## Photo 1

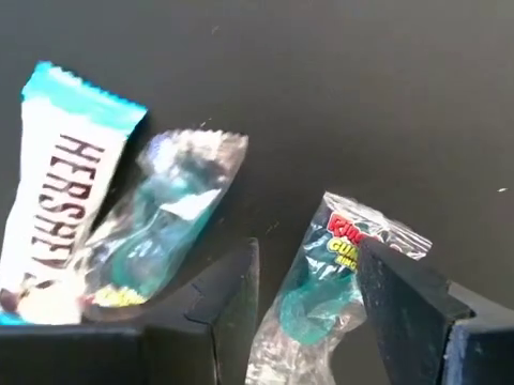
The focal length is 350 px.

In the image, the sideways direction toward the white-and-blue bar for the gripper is left.
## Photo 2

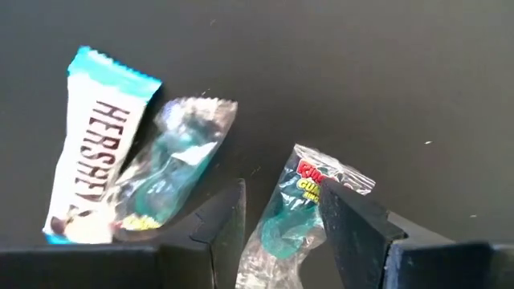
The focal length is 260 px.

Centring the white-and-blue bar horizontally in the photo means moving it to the right.
